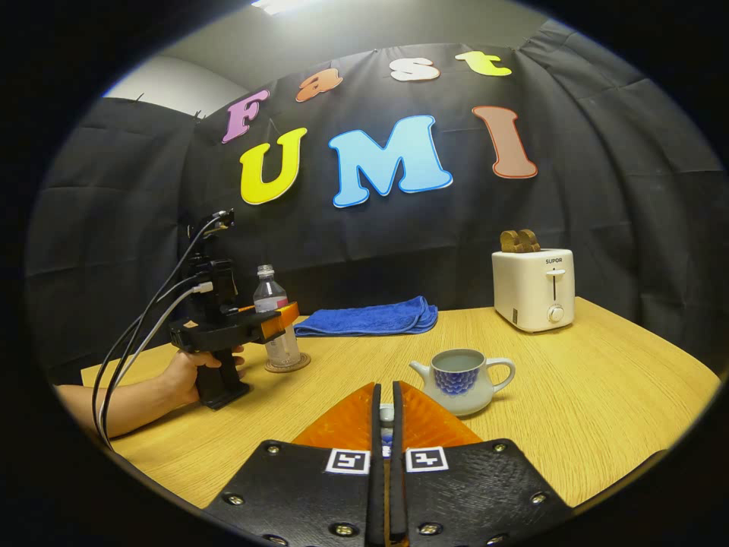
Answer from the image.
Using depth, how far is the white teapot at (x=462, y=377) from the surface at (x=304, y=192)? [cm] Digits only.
72.4
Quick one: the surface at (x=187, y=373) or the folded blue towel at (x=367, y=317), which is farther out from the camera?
folded blue towel at (x=367, y=317)
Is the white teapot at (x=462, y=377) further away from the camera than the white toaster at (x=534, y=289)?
No.
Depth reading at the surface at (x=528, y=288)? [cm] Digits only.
35.1
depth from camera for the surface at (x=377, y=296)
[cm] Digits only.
69.1
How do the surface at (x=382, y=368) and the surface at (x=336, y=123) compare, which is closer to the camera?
surface at (x=382, y=368)
